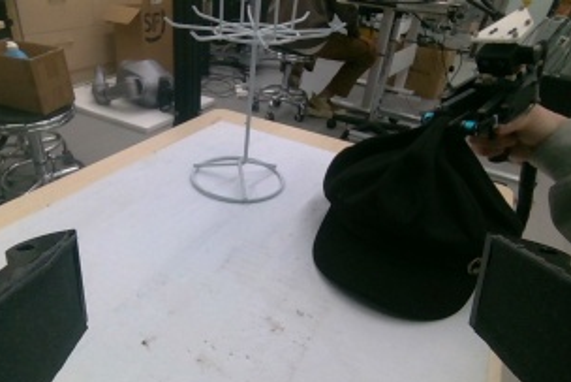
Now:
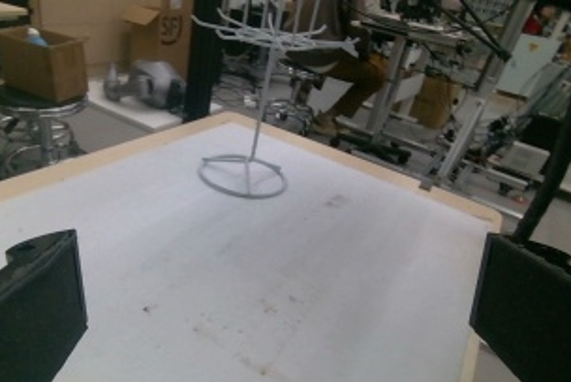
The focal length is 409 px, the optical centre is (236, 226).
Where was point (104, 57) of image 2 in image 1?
[89, 60]
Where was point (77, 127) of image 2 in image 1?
[69, 135]
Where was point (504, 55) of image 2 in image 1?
[498, 16]
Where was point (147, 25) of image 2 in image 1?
[129, 23]
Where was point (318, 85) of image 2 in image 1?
[309, 67]
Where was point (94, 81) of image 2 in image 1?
[82, 87]
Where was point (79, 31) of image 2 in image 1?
[62, 37]
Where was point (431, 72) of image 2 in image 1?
[423, 41]
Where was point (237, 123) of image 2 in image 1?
[227, 121]
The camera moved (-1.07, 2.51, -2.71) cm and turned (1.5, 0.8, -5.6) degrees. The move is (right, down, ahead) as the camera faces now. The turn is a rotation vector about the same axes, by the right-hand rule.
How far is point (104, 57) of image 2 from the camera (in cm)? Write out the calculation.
In image 1: (89, 60)
Lens distortion: small
Corrected for the turn = (89, 60) rotated by (-1.5, -0.8, 5.6) degrees = (100, 58)
Disparity in x = 100 - 104 = -4 px, too small to triangulate
Depth: about 310.6 cm
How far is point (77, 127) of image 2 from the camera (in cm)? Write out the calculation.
In image 1: (69, 135)
Lens distortion: small
Corrected for the turn = (69, 135) rotated by (-1.5, -0.8, 5.6) degrees = (73, 130)
Disparity in x = 73 - 77 = -4 px, too small to triangulate
Depth: about 236.9 cm
